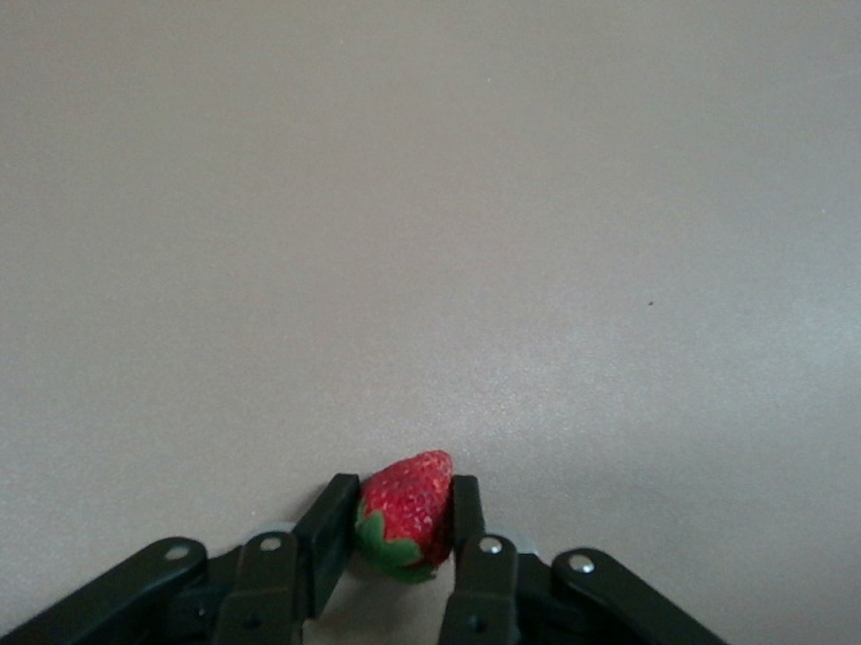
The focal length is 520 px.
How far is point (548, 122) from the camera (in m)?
0.237
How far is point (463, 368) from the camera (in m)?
0.184
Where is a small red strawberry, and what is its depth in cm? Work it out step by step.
Location: (408, 512)
Endpoints: (401, 579), (405, 459)
Size in the image = √((405 - 401)² + (579 - 459)²) = 120 px
Real size ≈ 3.2 cm
Depth = focal length · real size / size in the image = 520 · 3.2 / 120 = 13.9 cm
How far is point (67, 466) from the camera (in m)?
0.143
